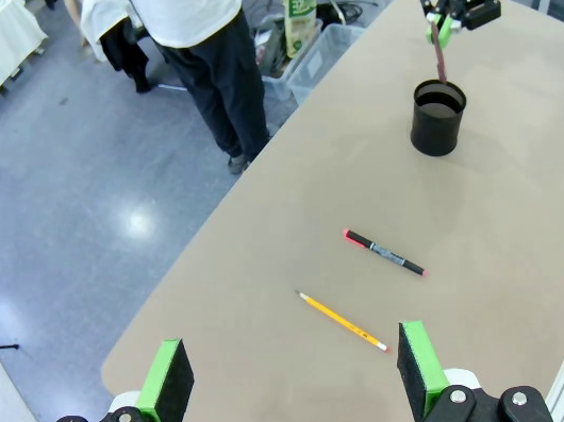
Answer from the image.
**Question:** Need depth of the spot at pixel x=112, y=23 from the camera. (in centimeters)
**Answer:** 185.1 cm

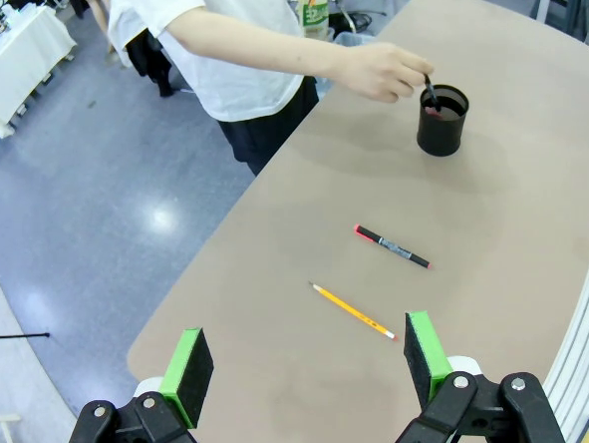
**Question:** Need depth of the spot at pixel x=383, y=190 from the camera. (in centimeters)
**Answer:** 60.0 cm

